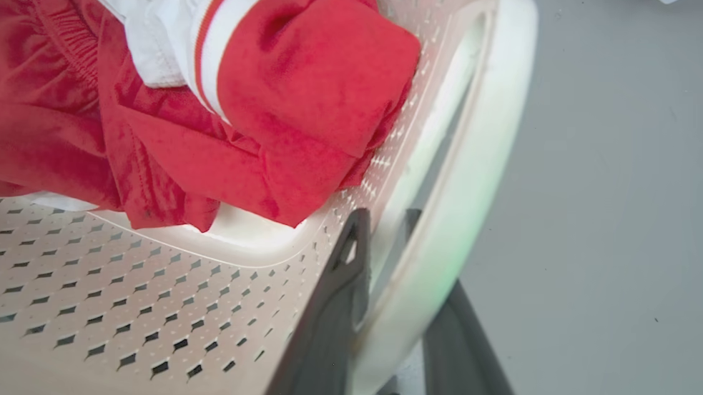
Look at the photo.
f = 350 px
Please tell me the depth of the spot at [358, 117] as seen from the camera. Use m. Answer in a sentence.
Measured from the camera, the spot at [358, 117] is 0.149m away.

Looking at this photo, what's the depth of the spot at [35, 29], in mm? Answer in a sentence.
In this image, the depth of the spot at [35, 29] is roughly 179mm.

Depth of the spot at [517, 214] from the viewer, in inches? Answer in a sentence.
Measured from the camera, the spot at [517, 214] is 16.0in away.

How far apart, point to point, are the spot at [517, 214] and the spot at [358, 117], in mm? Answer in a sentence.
The Euclidean distance from the spot at [517, 214] to the spot at [358, 117] measures 326mm.

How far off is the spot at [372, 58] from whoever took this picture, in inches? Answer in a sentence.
The distance between the lens and the spot at [372, 58] is 5.9in.

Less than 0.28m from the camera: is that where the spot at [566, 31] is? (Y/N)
N

